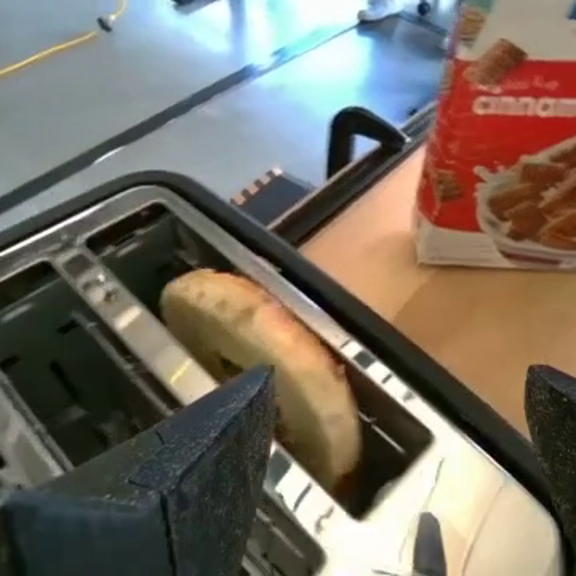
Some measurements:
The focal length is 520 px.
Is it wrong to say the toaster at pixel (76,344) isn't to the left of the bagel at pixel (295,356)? yes
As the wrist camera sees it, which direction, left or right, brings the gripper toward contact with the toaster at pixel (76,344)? left
